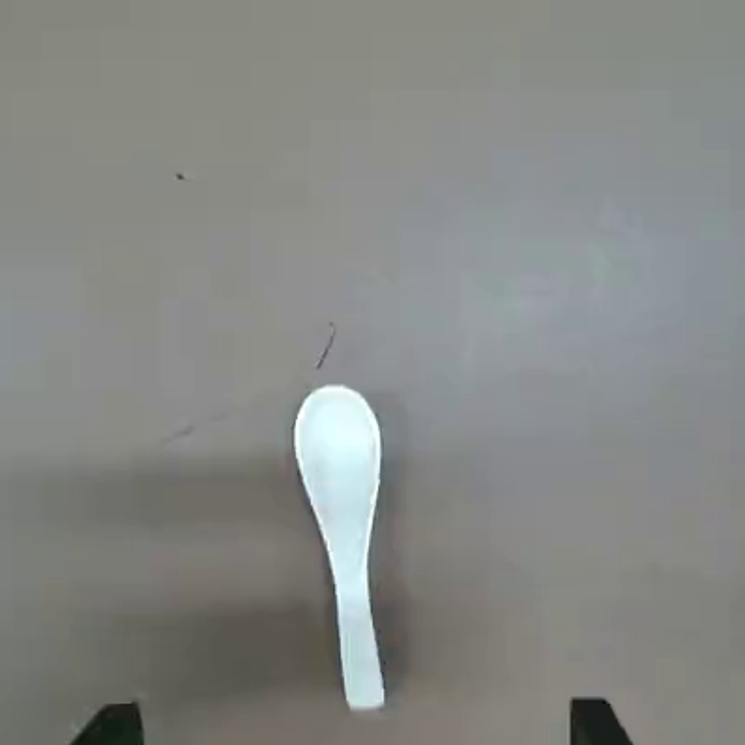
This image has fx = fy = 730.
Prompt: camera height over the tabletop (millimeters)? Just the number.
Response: 312

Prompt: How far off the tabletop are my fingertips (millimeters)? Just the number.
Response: 162

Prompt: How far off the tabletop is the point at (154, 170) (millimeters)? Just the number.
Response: 0

